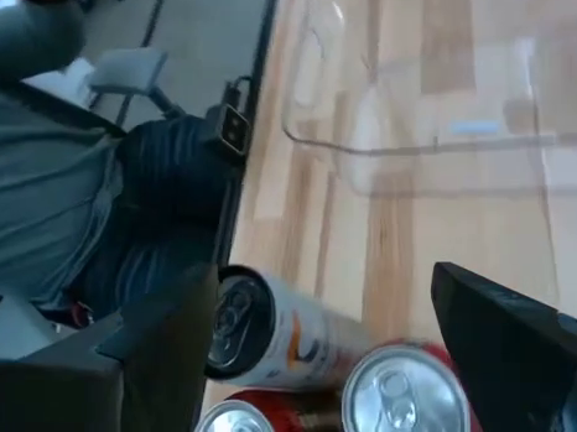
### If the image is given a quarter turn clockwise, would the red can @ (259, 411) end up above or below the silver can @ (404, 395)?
Above

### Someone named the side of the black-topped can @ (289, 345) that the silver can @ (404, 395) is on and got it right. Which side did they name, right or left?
Right

